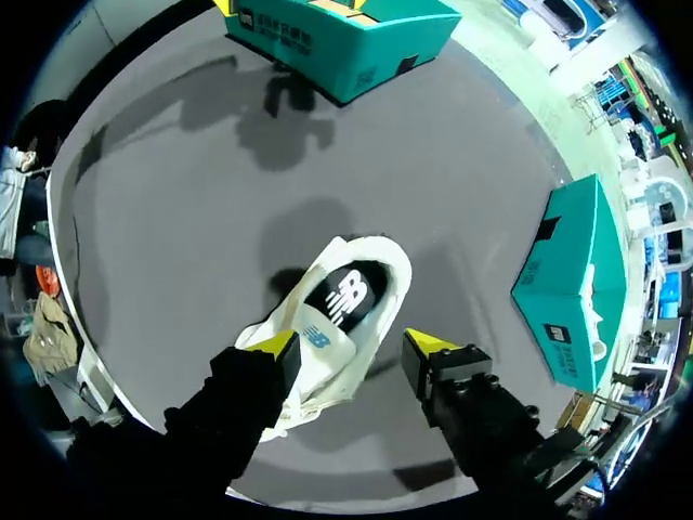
the point at x=245, y=172 or the point at x=515, y=300 farther away: the point at x=515, y=300
depth at the point at x=520, y=243: 32.7 centimetres
the point at x=482, y=198 z distance from camera: 31.9 centimetres
